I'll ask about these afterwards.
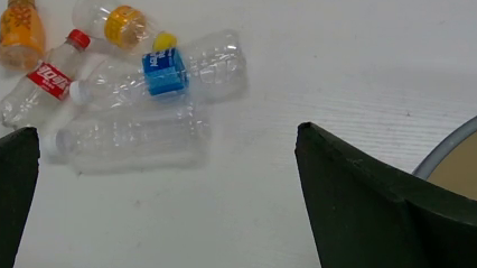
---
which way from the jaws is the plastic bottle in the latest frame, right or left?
Left.
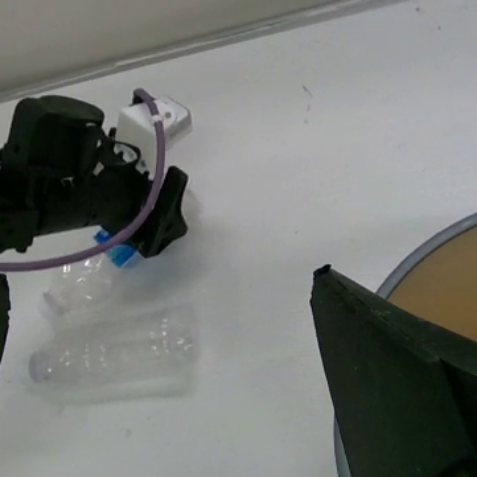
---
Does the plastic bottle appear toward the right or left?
Left.
